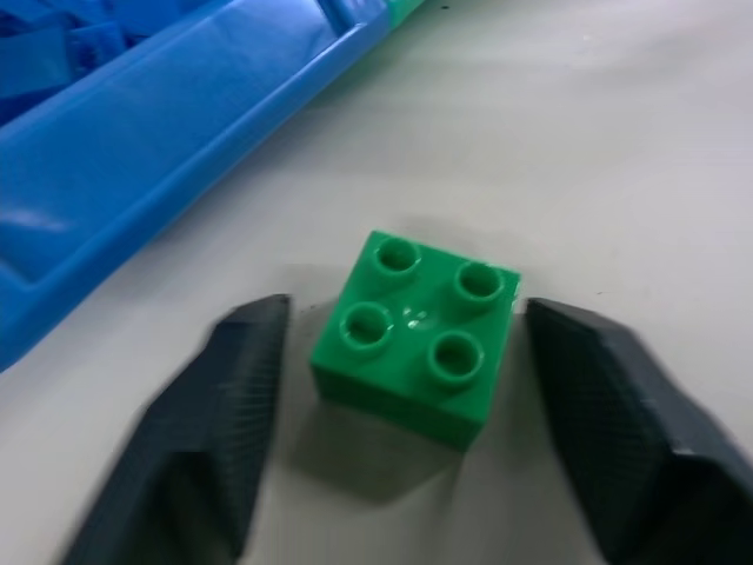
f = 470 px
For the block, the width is 0.03 metres.
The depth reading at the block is 0.08 metres.
